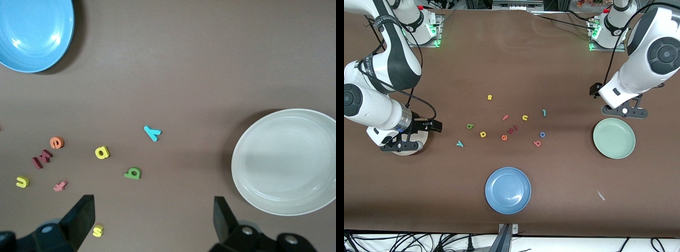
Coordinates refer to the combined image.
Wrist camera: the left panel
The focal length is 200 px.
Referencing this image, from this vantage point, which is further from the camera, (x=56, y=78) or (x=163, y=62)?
(x=56, y=78)

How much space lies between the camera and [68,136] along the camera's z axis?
0.425 metres

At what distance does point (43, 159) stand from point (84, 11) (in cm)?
31.6

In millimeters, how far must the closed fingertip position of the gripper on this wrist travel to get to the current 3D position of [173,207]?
286

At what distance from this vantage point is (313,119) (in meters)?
0.336

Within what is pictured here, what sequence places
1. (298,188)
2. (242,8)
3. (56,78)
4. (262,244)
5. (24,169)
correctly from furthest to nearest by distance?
(24,169)
(56,78)
(298,188)
(242,8)
(262,244)

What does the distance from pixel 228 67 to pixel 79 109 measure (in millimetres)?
297

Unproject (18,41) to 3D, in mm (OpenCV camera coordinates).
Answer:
(-293, -167, 392)

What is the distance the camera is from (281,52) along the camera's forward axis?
0.334m

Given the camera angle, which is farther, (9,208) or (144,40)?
(9,208)

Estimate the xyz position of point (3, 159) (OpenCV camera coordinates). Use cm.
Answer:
(-38.2, 7.6, 46.3)

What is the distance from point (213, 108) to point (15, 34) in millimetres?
405

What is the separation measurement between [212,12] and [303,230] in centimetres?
44.2

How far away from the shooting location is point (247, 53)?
1.120ft

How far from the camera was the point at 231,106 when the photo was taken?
1.194ft

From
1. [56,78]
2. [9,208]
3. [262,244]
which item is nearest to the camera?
[262,244]

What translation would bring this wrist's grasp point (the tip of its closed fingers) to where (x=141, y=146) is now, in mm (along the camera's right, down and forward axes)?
(-44, -21, 242)

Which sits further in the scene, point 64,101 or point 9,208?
point 9,208

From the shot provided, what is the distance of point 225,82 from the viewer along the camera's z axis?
35.7 cm

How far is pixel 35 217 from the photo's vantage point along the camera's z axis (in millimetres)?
487

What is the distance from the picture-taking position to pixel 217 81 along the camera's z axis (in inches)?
14.10

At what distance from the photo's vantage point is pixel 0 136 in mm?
450

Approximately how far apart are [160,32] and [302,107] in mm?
278

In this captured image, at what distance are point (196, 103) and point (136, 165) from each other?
17.6 cm

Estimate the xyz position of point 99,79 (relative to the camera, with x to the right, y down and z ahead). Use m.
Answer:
(-0.133, -0.092, 0.388)

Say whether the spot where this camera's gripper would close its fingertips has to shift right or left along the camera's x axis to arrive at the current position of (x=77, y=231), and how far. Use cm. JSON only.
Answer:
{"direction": "left", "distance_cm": 4.5}

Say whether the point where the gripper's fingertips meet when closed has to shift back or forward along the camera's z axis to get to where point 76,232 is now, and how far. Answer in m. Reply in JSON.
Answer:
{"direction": "back", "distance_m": 0.043}
